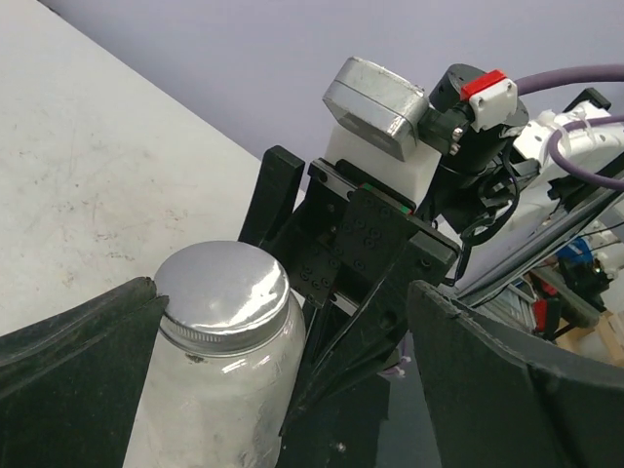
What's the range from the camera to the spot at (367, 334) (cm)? 21 cm
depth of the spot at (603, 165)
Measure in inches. 17 in
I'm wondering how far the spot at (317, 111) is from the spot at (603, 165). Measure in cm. 47 cm
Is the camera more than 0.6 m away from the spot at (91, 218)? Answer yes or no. no
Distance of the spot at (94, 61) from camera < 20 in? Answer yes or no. no
